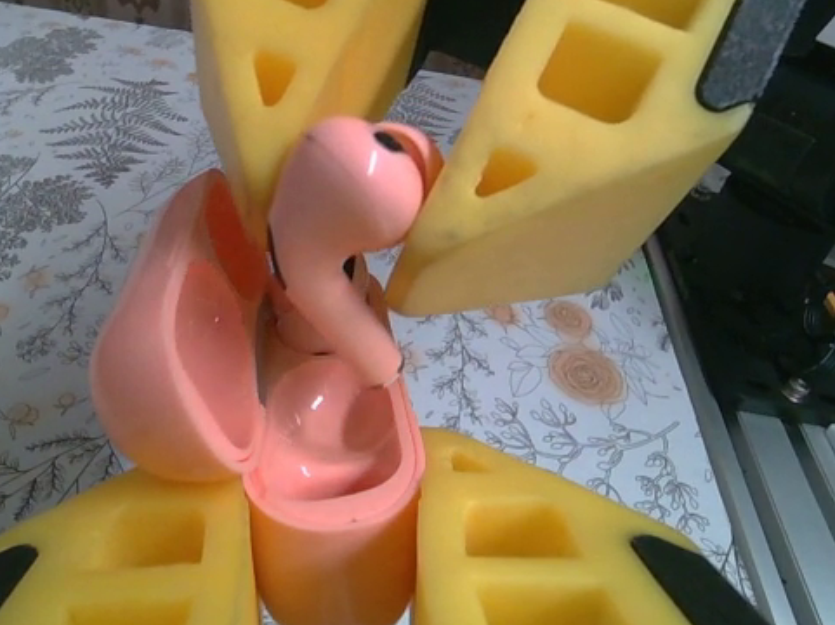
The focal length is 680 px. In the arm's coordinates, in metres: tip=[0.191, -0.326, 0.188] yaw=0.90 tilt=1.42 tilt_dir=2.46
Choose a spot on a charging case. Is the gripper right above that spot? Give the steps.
Charging case: at (323, 497)
Going straight down, the gripper lands at: (333, 465)
Offset right in the image ~ -0.002 m
Offset up in the image ~ -0.012 m
Image right, in the arm's axes = (cos(yaw), sin(yaw)) = (cos(0.90), sin(0.90)) = (0.622, 0.783)
Image up, in the arm's axes = (-sin(yaw), cos(yaw)) = (-0.783, 0.622)
Move = offset right * image right + offset up * image up = -0.002 * (0.622, 0.783) + (-0.012) * (-0.783, 0.622) = (0.008, -0.009) m
Goal = tip + move = (0.191, -0.326) + (0.008, -0.009) = (0.199, -0.335) m
Distance to move = sqrt(0.008**2 + (-0.009)**2) = 0.012 m
Lined up (within 0.02 m)? 0.012 < 0.02, so yes
